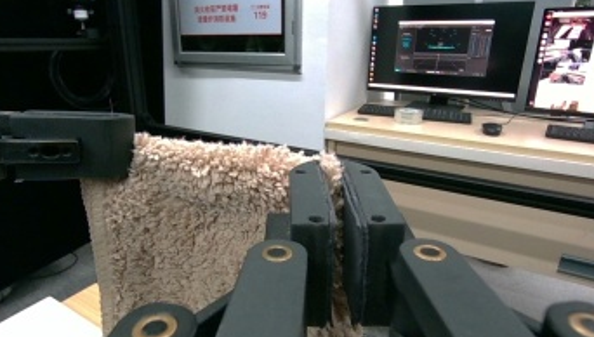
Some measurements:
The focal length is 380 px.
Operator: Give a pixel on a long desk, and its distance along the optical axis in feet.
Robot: (487, 145), 3.8 feet
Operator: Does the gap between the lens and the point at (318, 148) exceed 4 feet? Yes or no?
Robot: Yes
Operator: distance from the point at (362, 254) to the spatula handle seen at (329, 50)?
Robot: I don't see any spatula handle in this image.
